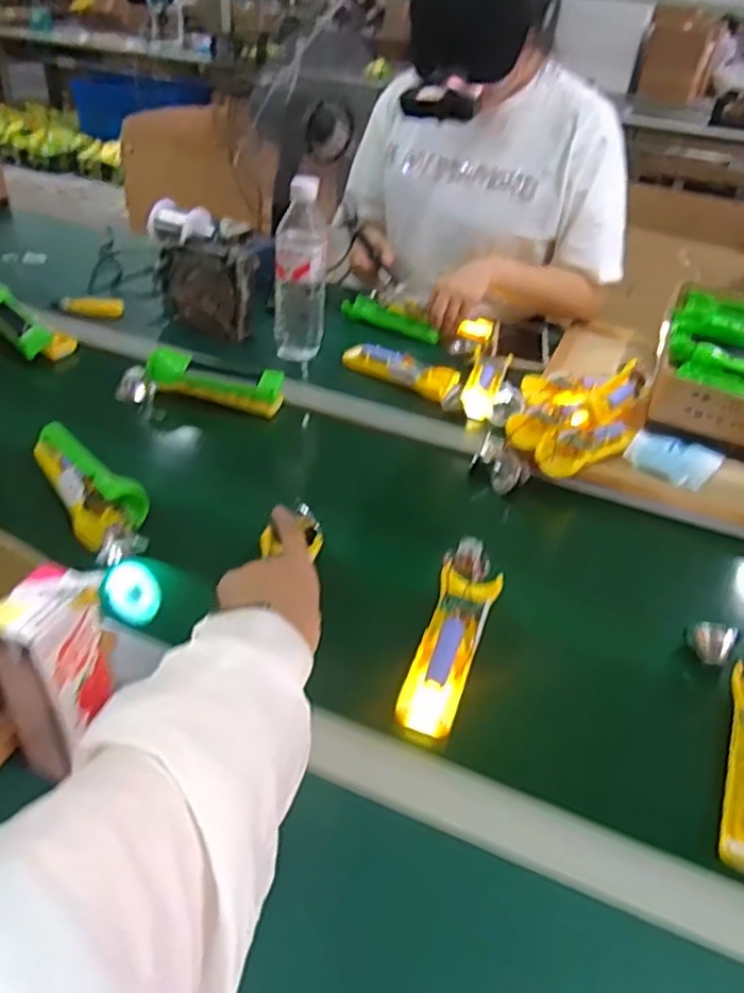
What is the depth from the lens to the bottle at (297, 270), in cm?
92.4
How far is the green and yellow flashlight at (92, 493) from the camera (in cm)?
67.6
